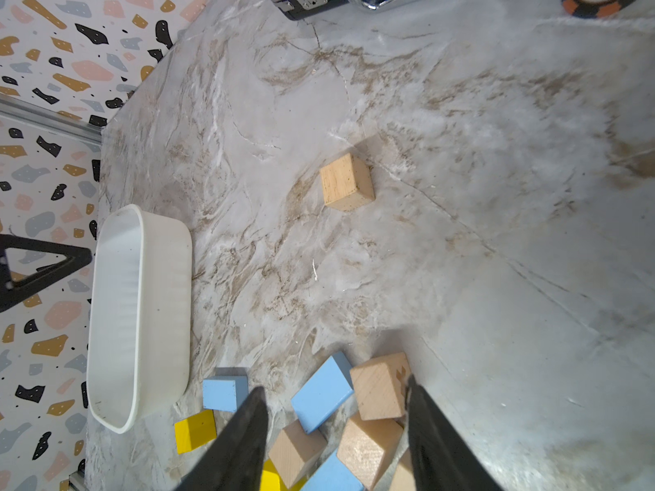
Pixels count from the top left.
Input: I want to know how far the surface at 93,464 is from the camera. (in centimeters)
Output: 53.5
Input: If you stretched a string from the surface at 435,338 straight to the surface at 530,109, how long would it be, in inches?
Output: 5.7
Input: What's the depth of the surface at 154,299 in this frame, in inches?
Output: 12.6
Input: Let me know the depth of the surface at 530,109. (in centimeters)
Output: 16.0
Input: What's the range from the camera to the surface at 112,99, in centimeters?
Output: 63.9
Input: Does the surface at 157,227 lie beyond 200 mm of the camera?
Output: Yes.
